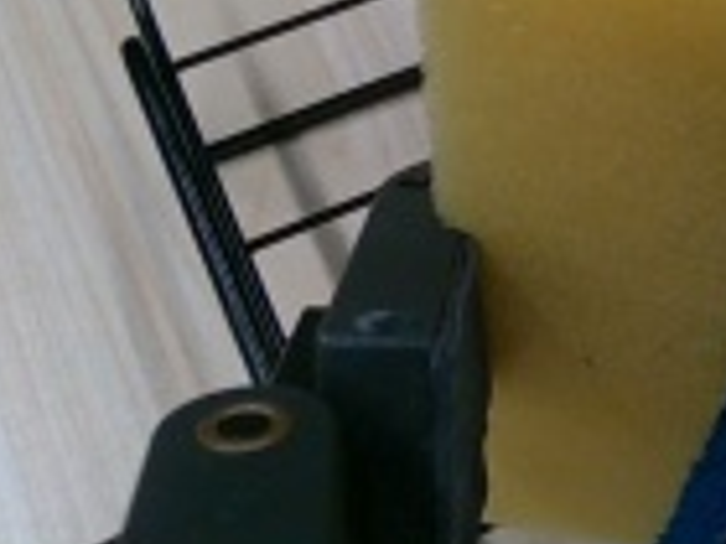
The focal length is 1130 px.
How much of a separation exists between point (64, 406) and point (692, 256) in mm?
150

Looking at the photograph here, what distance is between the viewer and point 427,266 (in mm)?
80

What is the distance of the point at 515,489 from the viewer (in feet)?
0.42

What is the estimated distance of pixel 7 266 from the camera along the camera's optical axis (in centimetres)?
21.5

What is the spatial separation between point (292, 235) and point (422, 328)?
0.14m

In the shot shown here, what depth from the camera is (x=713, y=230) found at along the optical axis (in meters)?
0.07

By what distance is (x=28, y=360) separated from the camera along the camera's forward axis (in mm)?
208

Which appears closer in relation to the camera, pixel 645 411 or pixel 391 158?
pixel 645 411

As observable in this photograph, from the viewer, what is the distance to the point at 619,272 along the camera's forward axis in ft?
0.26

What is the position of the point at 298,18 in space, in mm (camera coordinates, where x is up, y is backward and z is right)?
(52, -232, -13)

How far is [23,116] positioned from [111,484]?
75 millimetres

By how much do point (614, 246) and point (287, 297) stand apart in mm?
134

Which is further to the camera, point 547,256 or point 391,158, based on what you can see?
point 391,158

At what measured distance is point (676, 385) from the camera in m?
0.09

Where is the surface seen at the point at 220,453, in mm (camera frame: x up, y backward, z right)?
(-11, -70, -8)

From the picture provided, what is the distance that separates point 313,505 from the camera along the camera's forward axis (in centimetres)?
6.5

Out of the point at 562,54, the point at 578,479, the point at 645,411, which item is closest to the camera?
the point at 562,54

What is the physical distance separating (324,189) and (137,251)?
0.116 feet

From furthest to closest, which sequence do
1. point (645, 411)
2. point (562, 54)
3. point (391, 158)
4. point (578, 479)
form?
point (391, 158), point (578, 479), point (645, 411), point (562, 54)

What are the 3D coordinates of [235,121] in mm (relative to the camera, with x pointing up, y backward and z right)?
(29, -224, -24)

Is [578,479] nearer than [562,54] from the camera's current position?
No

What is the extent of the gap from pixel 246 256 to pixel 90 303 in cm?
5.4

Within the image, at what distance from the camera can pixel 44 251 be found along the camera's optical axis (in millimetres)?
216
